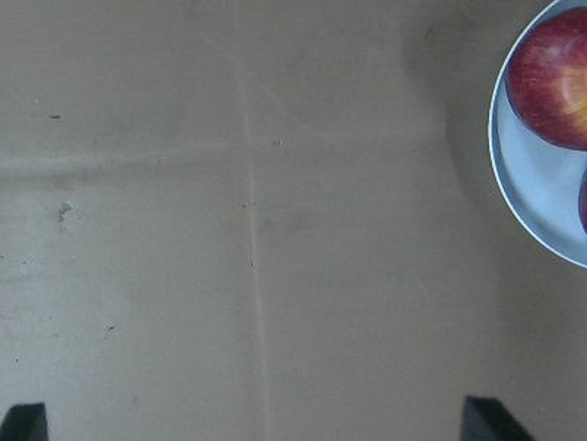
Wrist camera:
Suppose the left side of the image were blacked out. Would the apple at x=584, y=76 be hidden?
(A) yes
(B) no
B
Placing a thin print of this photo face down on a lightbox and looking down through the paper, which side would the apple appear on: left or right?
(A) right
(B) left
B
